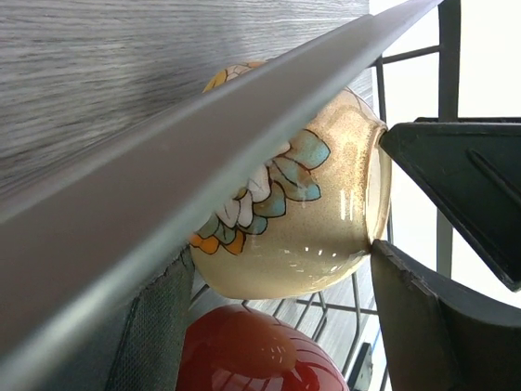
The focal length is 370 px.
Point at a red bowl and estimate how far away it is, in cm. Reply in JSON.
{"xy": [251, 367], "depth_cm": 14.1}
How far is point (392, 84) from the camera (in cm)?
55.7
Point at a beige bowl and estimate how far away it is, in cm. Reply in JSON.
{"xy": [298, 229], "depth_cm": 12.7}
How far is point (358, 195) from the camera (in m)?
0.130
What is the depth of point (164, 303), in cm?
10.1
